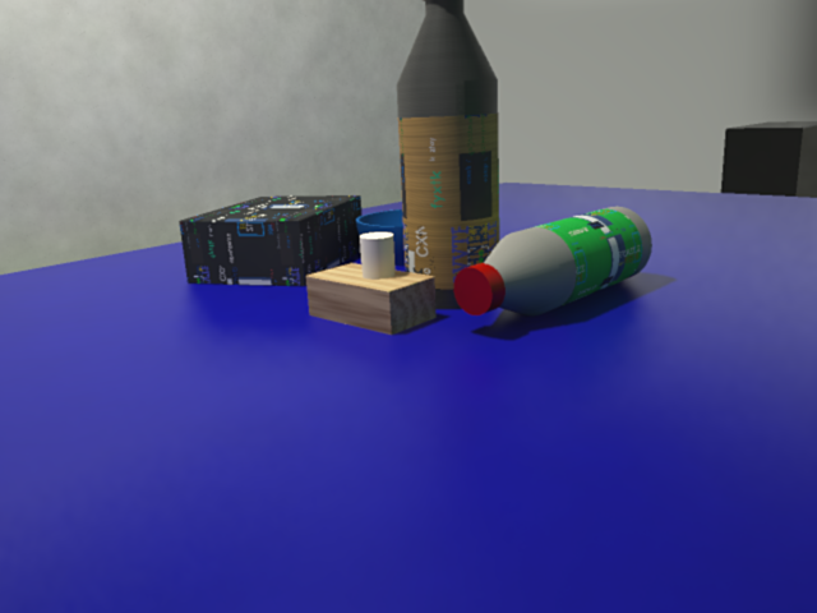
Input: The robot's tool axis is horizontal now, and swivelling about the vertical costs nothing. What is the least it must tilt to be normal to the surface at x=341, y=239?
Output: Roughly 0°.
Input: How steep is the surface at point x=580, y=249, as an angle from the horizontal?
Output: Roughly 60°.
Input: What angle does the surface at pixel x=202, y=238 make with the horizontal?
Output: Roughly 90°.
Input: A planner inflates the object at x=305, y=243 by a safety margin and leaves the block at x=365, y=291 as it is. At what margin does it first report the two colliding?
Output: Roughly 0.066 m.
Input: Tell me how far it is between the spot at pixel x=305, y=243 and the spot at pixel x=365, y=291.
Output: Roughly 0.141 m.
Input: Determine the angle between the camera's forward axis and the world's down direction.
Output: Roughly 74°.
